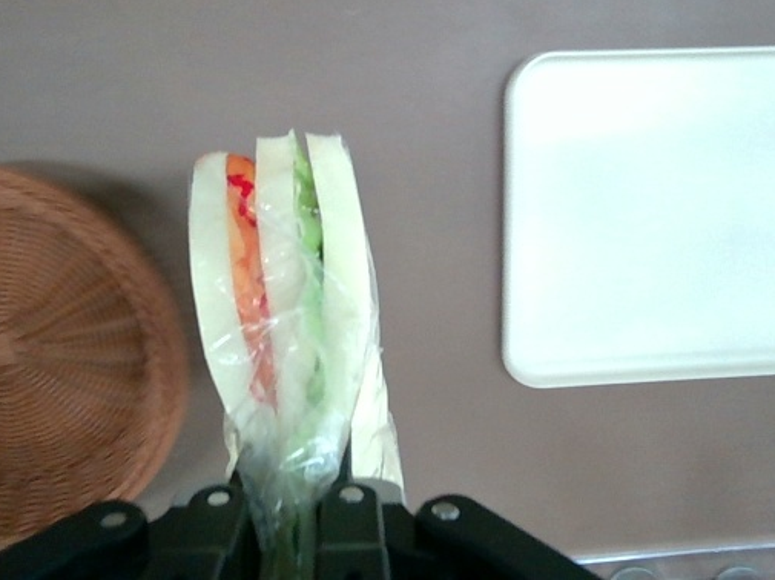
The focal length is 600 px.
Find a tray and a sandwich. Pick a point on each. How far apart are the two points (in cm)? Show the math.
Tray: pixel (683, 214), depth ~ 47.4 cm
Sandwich: pixel (287, 303), depth ~ 14.8 cm
Difference across the image ~ 26.7 cm
Depth difference = 47.4 - 14.8 = 32.6 cm
Total distance = sqrt(difference across the image**2 + depth difference**2) = sqrt(26.7**2 + 32.6**2) = 42.1 cm
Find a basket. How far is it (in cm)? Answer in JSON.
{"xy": [16, 349], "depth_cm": 46.0}
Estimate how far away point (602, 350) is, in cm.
49.2
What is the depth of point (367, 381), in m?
0.151
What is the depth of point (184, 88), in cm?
44.0
